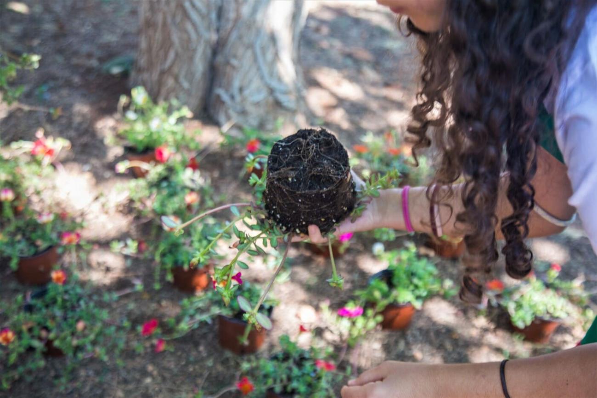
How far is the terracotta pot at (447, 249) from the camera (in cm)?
281.1
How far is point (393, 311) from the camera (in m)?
2.438
